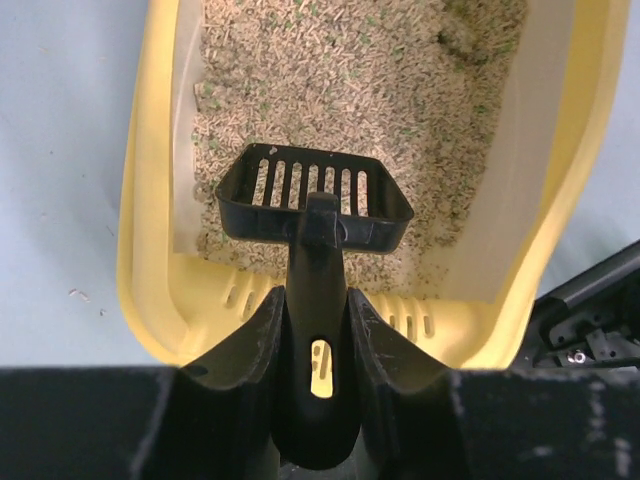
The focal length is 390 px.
Range to pixel (62, 105)?
[a] 72.0 inches [b] 12.2 inches [c] 39.8 inches [d] 22.0 inches
b
Checking: how far is pixel (99, 90) from pixel (22, 220)?
[a] 10.0 inches [b] 2.3 inches [c] 1.1 inches [d] 4.8 inches
d
is pixel (303, 74) closer than 29 inches to the camera
[a] Yes [b] No
a
Quick one: depth of pixel (22, 220)?
[a] 12.3 inches [b] 24.2 inches
a
How far would I have to move to get from pixel (289, 56) to pixel (303, 74) in a straight line?
0.7 inches
How much greater is the camera distance to pixel (607, 262) than to pixel (99, 90)?
[a] 4.5 inches [b] 8.7 inches [c] 1.2 inches [d] 2.4 inches
d
Please give distance of pixel (525, 145) from pixel (607, 262).
[a] 13.1 inches [b] 6.6 inches
b
please estimate depth for pixel (289, 56)
[a] 6.5 inches [b] 22.3 inches [c] 12.1 inches [d] 3.5 inches
c
